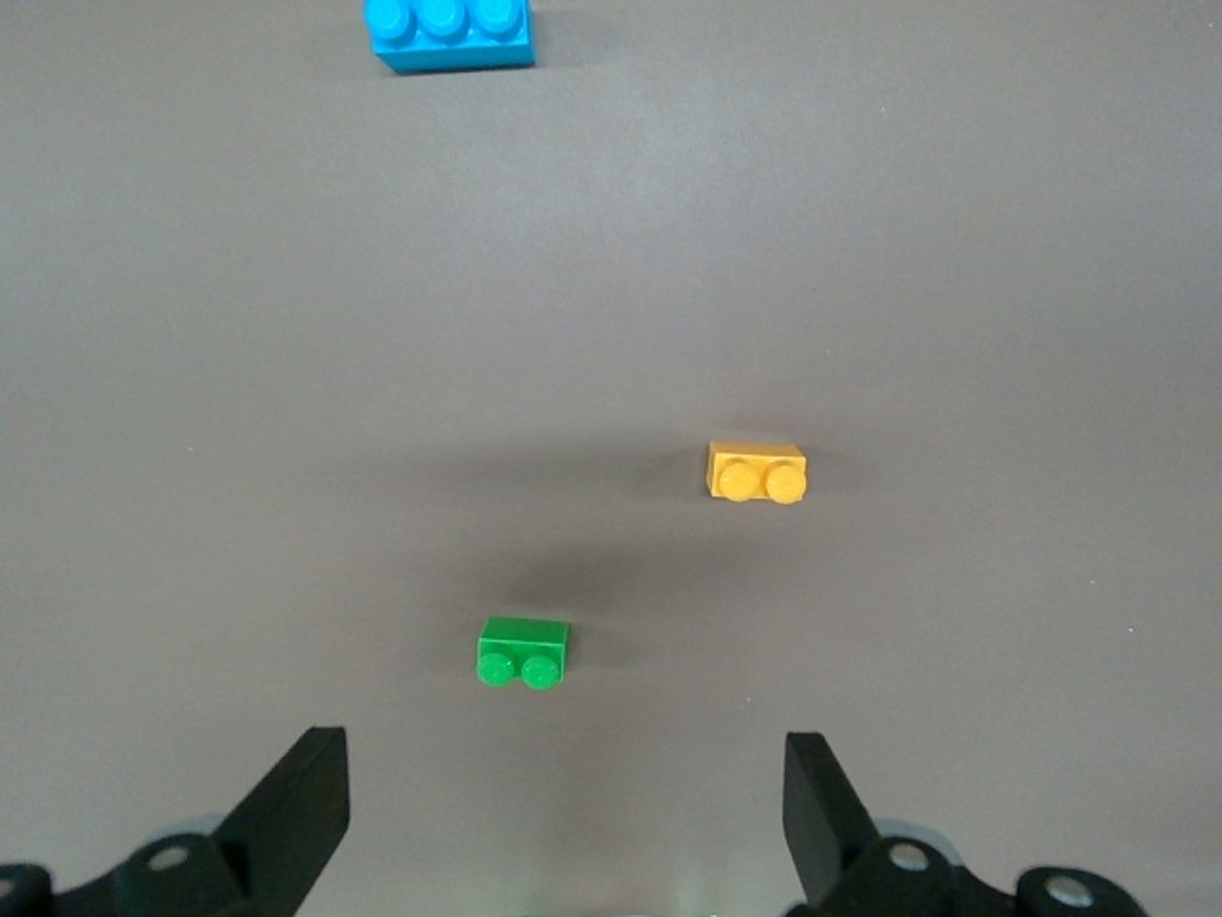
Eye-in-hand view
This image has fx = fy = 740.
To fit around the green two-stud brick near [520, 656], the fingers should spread 4.5 centimetres.
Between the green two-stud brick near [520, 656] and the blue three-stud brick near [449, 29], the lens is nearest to the blue three-stud brick.
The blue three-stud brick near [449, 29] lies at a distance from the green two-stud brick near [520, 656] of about 40.4 centimetres.
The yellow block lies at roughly 49.2 centimetres from the camera.
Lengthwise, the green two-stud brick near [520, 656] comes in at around 6.5 centimetres.
